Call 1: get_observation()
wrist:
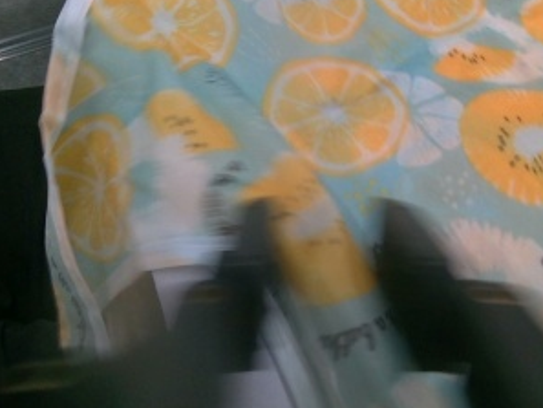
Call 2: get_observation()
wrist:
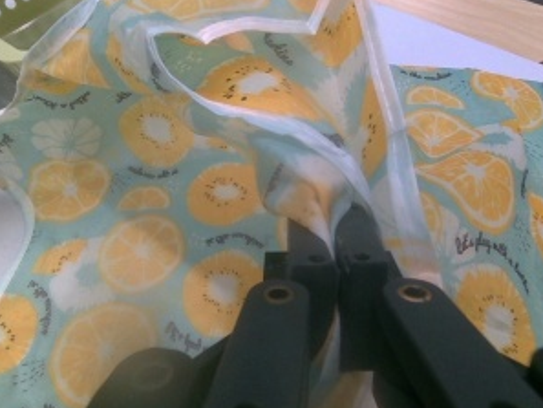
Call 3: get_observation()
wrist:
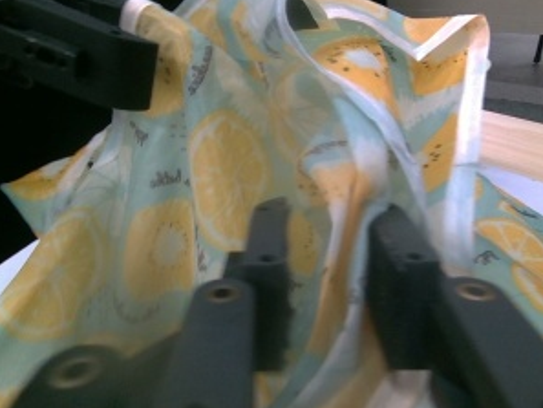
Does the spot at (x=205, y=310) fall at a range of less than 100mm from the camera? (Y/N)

Y

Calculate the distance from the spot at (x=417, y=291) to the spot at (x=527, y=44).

1941mm

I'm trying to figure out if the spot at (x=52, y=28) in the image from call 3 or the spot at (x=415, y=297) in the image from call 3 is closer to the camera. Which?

The spot at (x=415, y=297) in the image from call 3

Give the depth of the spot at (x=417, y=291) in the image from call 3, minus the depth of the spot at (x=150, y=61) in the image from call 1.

-94mm

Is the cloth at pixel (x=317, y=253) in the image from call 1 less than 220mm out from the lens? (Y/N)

Y

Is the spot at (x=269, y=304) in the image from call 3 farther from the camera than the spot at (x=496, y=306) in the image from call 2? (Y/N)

N

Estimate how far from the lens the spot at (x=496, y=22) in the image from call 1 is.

161mm

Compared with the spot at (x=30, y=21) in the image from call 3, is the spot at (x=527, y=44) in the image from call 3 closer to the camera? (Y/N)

N

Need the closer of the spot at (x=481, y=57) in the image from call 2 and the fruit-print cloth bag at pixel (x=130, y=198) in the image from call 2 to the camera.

The fruit-print cloth bag at pixel (x=130, y=198) in the image from call 2

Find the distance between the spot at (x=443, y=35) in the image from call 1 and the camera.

159mm

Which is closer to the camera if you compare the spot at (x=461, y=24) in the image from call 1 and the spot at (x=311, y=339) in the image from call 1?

The spot at (x=311, y=339) in the image from call 1

